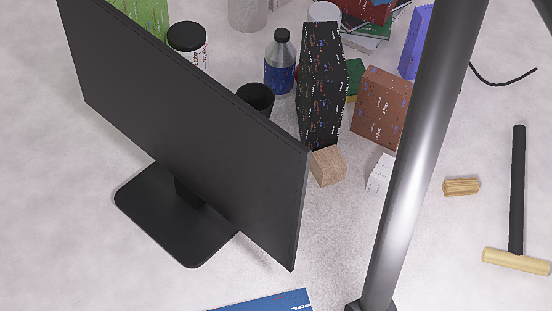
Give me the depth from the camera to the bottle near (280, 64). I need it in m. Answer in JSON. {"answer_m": 1.28}
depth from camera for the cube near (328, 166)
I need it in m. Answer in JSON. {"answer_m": 1.21}
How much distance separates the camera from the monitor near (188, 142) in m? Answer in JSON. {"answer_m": 1.00}
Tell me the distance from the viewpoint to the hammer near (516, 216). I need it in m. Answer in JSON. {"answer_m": 1.19}
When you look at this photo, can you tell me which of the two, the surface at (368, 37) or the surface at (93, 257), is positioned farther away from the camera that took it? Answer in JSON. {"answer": "surface at (368, 37)"}
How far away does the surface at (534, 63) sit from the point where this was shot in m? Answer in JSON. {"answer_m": 1.46}
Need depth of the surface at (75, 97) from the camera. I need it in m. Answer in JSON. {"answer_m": 1.34}
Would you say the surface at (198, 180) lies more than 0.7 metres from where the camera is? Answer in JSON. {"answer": true}
